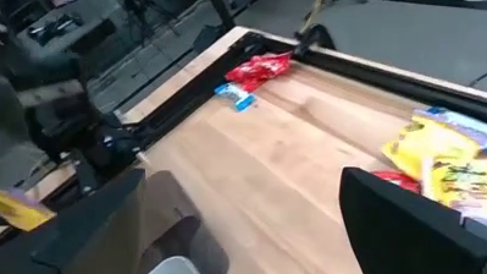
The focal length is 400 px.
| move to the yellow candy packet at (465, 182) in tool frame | 22.6 cm right, then 13.1 cm down, then 22.6 cm forward. |
